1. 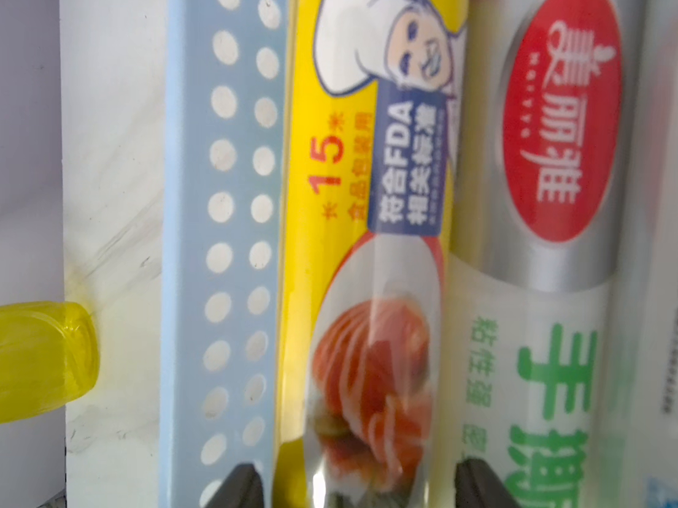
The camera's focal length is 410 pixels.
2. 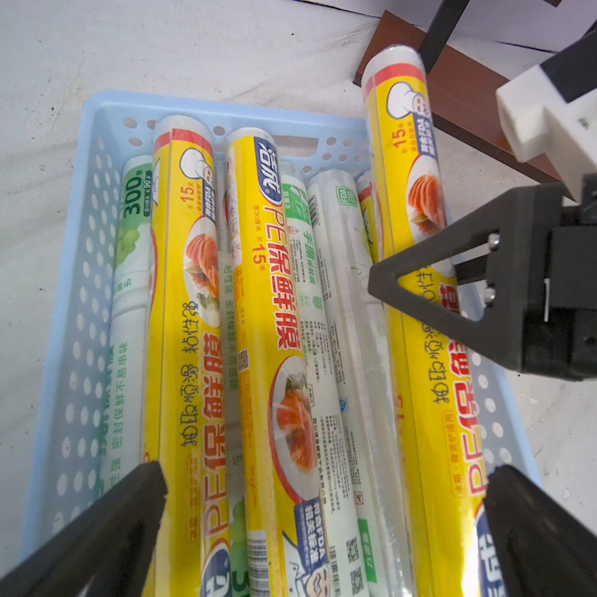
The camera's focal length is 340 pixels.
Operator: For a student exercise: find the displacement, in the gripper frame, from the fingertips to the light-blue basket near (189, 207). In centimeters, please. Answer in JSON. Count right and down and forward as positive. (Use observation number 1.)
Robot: {"right_cm": -5.0, "down_cm": -4.4, "forward_cm": 5.2}
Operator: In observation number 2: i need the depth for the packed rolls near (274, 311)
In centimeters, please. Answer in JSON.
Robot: {"value_cm": 19.7}
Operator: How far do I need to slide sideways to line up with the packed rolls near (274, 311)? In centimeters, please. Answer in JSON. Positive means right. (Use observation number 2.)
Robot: {"right_cm": -3.3}
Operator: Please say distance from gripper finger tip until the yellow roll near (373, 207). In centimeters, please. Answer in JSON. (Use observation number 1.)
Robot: {"value_cm": 6.0}
